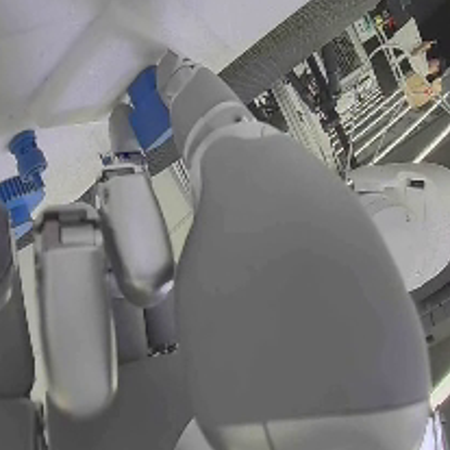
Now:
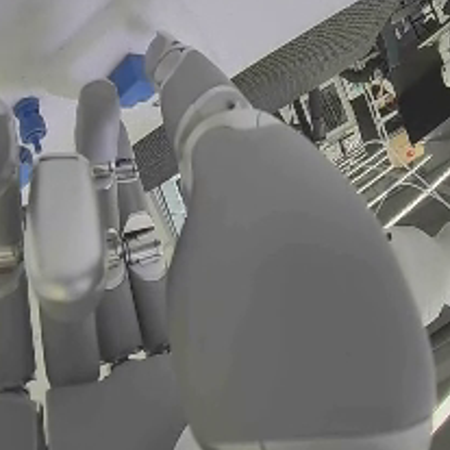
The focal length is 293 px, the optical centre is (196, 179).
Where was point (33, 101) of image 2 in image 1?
[29, 134]
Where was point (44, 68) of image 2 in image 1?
[32, 102]
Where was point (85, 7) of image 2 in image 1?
[66, 32]
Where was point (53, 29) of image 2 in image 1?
[33, 63]
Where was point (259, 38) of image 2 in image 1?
[270, 12]
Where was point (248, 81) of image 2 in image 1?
[259, 50]
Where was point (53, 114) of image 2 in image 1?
[51, 144]
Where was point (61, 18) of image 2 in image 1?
[41, 50]
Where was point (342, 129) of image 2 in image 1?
[357, 74]
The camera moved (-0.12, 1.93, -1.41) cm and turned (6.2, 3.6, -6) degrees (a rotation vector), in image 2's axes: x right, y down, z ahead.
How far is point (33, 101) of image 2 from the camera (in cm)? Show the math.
In image 1: (29, 134)
Lens distortion: too large to triangulate
Depth by eye ≈ 13.2 cm
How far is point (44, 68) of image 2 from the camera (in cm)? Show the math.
In image 1: (32, 102)
Lens distortion: too large to triangulate
Depth by eye ≈ 11.8 cm
